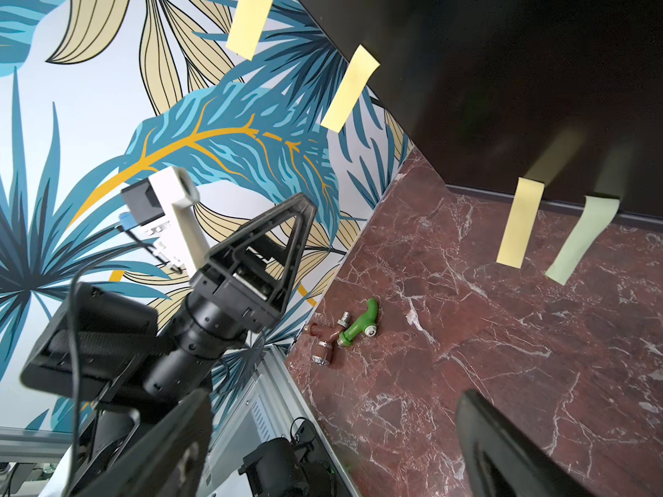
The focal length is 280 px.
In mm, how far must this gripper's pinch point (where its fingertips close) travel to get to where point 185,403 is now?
47

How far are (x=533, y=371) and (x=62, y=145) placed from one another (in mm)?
702

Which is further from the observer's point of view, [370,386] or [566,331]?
[370,386]

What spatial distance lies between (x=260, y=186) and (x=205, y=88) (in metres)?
0.180

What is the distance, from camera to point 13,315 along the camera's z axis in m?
0.437

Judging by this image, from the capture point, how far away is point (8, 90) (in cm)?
35.7

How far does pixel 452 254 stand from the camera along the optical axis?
0.490 m

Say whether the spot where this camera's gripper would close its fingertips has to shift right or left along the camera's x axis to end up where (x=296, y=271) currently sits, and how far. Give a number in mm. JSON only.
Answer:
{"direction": "left", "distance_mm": 27}

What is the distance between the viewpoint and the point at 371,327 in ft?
1.696

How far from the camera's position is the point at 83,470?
222 mm

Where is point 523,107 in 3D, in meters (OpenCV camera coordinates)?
(0.118, -0.081, 0.169)

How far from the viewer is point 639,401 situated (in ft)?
0.932

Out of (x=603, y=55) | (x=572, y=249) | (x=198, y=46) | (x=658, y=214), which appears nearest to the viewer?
(x=603, y=55)

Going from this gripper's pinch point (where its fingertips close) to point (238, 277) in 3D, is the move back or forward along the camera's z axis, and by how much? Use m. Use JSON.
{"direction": "forward", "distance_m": 0.096}

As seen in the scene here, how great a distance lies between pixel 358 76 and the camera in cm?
21.6

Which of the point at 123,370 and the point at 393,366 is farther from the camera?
the point at 393,366

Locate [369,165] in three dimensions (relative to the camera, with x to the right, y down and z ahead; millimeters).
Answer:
(96, -195, 695)

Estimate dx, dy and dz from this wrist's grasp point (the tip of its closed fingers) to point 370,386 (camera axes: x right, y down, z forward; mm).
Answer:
(67, 175, 393)

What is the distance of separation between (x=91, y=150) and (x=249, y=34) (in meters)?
0.375

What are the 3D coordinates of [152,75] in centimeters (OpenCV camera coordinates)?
(-27.6, -24.8, 42.6)

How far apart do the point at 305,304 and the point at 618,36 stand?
2.233 ft

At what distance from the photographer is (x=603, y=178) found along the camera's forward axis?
18.6cm

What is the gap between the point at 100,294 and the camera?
0.693 ft

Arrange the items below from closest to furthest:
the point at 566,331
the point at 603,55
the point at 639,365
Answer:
the point at 603,55 → the point at 639,365 → the point at 566,331

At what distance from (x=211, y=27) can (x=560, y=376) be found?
0.674 metres

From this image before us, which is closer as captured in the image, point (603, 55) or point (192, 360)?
point (603, 55)

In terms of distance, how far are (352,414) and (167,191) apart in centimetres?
44.4
